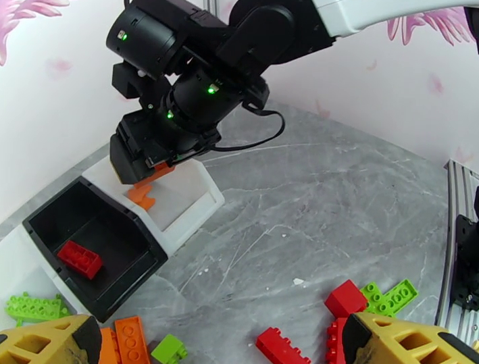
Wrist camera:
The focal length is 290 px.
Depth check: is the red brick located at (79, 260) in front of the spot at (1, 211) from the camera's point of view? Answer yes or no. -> yes
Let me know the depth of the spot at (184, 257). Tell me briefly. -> Approximately 36.8cm.
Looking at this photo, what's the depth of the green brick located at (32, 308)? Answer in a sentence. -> It's 26.5cm away.
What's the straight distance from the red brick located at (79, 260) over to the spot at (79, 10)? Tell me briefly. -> Estimated: 47.9cm.
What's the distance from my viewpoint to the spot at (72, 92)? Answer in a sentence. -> The depth is 48.6cm.
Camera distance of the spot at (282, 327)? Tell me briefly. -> 29.5cm, roughly.
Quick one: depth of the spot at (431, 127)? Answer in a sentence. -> It's about 55.6cm away.
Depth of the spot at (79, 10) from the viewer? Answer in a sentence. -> The camera is 41.8cm from the spot at (79, 10).
